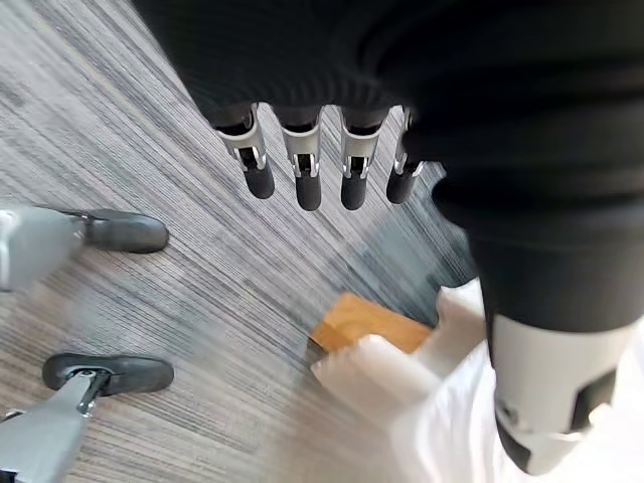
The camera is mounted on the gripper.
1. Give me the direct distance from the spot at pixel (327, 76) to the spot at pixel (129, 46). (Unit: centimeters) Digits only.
57.0
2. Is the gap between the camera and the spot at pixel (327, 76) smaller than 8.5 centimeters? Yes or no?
Yes
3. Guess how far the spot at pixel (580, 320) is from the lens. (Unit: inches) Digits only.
2.4
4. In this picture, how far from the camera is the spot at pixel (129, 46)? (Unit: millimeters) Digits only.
467
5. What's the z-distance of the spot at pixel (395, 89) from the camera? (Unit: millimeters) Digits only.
61
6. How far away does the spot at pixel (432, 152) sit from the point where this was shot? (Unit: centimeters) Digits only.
6.2
